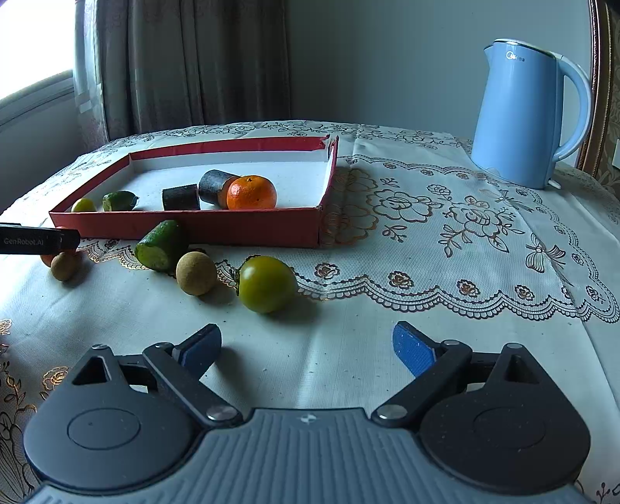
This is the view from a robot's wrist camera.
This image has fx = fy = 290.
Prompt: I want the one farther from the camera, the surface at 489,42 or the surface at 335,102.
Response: surface at 335,102

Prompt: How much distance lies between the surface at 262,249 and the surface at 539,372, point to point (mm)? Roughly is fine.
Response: 196

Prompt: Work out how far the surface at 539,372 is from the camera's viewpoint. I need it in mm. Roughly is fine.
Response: 61

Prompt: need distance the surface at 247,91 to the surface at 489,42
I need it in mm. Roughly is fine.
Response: 967

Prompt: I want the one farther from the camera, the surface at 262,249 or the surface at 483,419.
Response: surface at 262,249

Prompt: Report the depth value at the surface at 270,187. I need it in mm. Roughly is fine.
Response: 244

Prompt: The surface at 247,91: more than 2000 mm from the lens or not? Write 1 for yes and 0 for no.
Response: 0

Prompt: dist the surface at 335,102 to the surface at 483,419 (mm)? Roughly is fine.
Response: 1262

